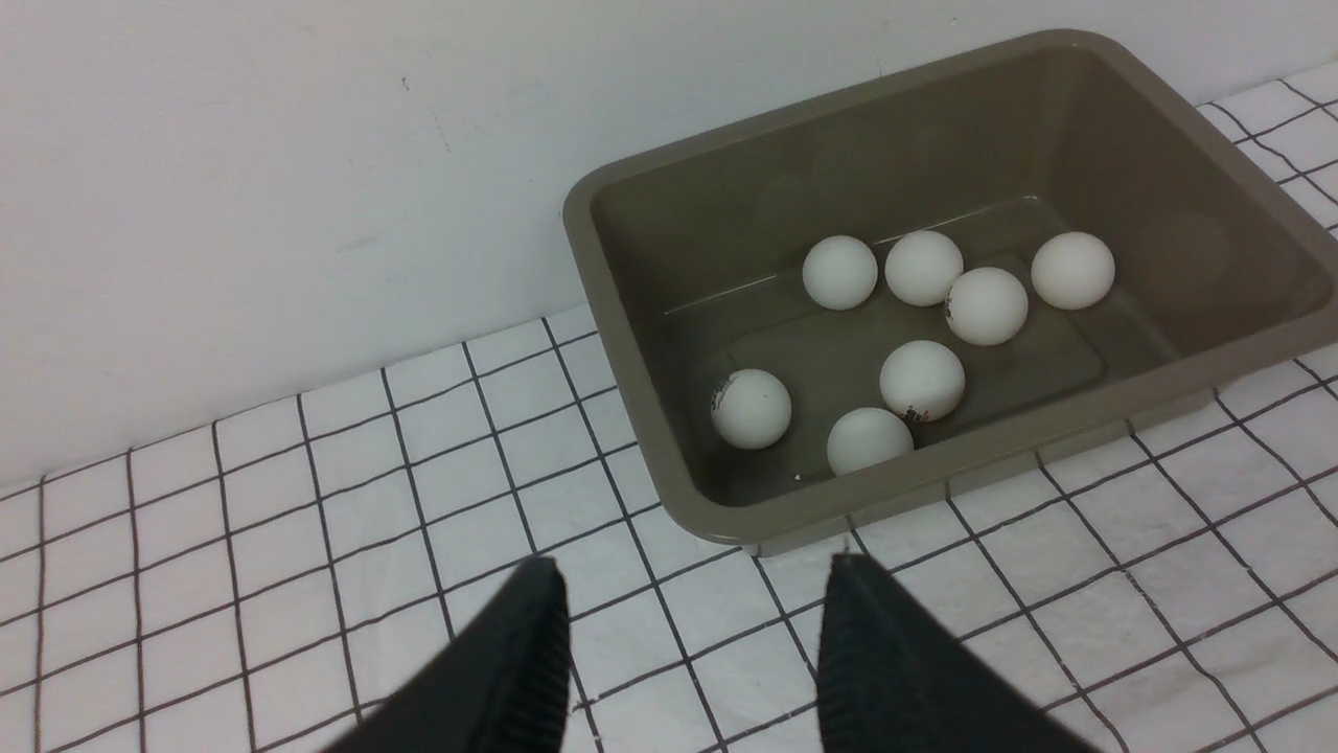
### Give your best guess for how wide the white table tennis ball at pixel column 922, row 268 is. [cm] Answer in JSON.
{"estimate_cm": 3.6}

